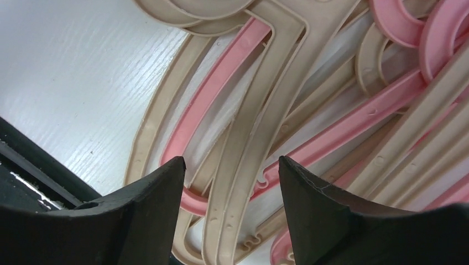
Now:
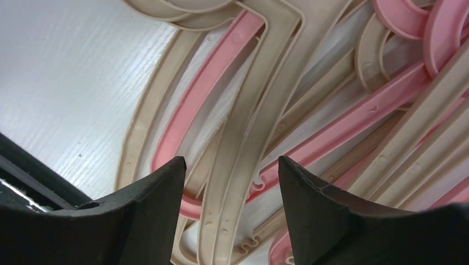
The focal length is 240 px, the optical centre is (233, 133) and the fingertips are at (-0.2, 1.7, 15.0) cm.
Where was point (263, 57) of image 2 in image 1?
[269, 61]
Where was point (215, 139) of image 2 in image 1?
[222, 138]
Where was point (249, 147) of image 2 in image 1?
[254, 146]
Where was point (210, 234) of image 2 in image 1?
[215, 230]
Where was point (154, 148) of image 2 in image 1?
[163, 146]
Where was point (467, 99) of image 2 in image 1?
[459, 104]
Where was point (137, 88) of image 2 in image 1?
[149, 89]
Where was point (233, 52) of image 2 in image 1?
[241, 57]
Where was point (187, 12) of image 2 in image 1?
[199, 19]
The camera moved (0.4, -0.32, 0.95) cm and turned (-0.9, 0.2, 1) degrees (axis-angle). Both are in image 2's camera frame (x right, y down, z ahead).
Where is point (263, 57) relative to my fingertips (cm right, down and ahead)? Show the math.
Same point in image 1: (269, 61)
Lens distortion: small
With the camera's turn undone = (269, 61) rotated by (0.9, -0.2, -1) degrees = (267, 56)
Parallax in x = 267 - 263 = 4 px, too small to triangulate
Estimated depth ≈ 15.0 cm
Right of the camera = (x - centre x) · depth / focal length = (263 - 233) · 15.0 / 240 = 1.9 cm
Down from the camera = (y - centre y) · depth / focal length = (57 - 133) · 15.0 / 240 = -4.8 cm
Offset = (right, down, depth) - fingertips = (1.9, -4.8, 15.0) - (-0.2, 1.7, 15.0) = (2.1, -6.5, 0.0) cm
Between the fingers? no
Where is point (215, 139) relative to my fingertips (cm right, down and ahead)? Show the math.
Same point in image 1: (222, 138)
Lens distortion: small
With the camera's turn undone = (222, 138) rotated by (0.9, -0.2, -1) degrees = (221, 134)
Parallax in x = 221 - 215 = 6 px, too small to triangulate
Estimated depth ≈ 18.5 cm
Right of the camera = (x - centre x) · depth / focal length = (215 - 233) · 18.5 / 240 = -1.4 cm
Down from the camera = (y - centre y) · depth / focal length = (139 - 133) · 18.5 / 240 = 0.5 cm
Offset = (right, down, depth) - fingertips = (-1.4, 0.5, 18.5) - (-0.2, 1.7, 15.0) = (-1.2, -1.2, 3.5) cm
Between the fingers? no
